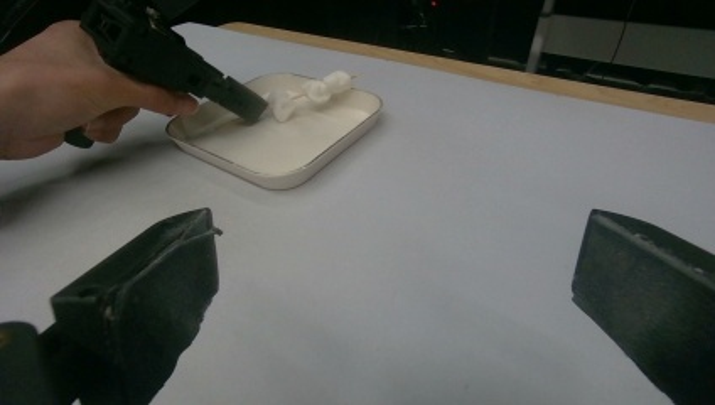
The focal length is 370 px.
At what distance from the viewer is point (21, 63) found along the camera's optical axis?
0.230 meters

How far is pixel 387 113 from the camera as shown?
0.351 meters

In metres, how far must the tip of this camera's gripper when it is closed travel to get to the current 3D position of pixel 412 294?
0.096

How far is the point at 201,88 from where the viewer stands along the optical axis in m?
0.279

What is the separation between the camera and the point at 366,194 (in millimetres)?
260

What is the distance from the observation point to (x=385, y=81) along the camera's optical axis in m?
0.409

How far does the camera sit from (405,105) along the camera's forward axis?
1.195 ft

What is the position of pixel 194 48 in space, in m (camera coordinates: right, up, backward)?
(-0.234, 0.222, -0.526)

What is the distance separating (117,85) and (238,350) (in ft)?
0.650

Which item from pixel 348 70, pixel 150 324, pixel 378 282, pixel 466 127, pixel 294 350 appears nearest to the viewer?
pixel 150 324

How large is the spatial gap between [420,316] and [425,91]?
0.878ft

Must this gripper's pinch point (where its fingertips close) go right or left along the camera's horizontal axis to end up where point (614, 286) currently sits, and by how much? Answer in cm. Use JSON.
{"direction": "right", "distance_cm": 4.7}

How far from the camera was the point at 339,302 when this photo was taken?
0.193m

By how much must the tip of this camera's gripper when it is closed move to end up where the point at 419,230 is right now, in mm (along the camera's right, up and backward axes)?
(30, -11, -119)

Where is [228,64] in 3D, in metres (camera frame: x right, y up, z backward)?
(-0.165, 0.177, -0.470)

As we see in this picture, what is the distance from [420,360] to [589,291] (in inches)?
3.98

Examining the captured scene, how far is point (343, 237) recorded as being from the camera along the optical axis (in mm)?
229

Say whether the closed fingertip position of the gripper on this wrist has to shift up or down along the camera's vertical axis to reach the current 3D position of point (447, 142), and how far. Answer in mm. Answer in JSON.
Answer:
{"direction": "up", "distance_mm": 57}

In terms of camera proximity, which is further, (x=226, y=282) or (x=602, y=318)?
(x=226, y=282)

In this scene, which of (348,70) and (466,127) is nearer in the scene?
(466,127)

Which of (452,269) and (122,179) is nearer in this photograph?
(452,269)

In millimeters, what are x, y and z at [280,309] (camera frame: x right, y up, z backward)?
(-40, -56, -191)

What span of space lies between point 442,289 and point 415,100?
231 mm

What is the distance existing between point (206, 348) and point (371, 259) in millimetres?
98

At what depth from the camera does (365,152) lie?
301 mm

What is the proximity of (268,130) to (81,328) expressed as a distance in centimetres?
29.2

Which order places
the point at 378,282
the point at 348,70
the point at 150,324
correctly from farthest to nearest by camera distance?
1. the point at 348,70
2. the point at 378,282
3. the point at 150,324
